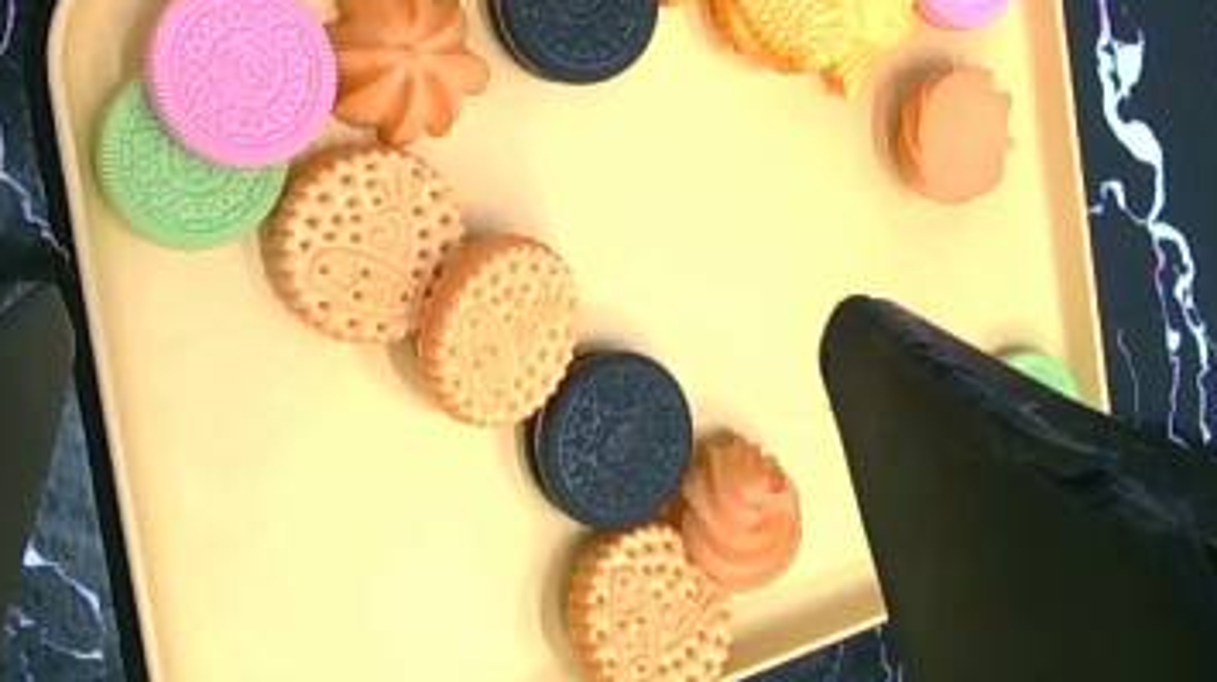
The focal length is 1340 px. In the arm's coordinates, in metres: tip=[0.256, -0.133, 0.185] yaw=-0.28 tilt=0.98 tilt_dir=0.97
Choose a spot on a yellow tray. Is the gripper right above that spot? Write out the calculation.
Yellow tray: at (347, 556)
Going straight down, the gripper lands at: (131, 257)
Offset right in the image ≈ 0.055 m
Offset up in the image ≈ -0.074 m
Image right, in the arm's axes = (cos(yaw), sin(yaw)) = (cos(-0.28), sin(-0.28)) = (0.961, -0.276)
Image up, in the arm's axes = (-sin(yaw), cos(yaw)) = (0.276, 0.961)
Move = offset right × image right + offset up × image up = 0.055 × (0.961, -0.276) + (-0.074) × (0.276, 0.961) = (0.032, -0.086) m
Target = tip + move = (0.256, -0.133) + (0.032, -0.086) = (0.288, -0.219) m
Distance to move = √(0.032² + (-0.086)²) = 0.092 m
Lined up (within 0.02 m)? 0.092 ≥ 0.02, so no
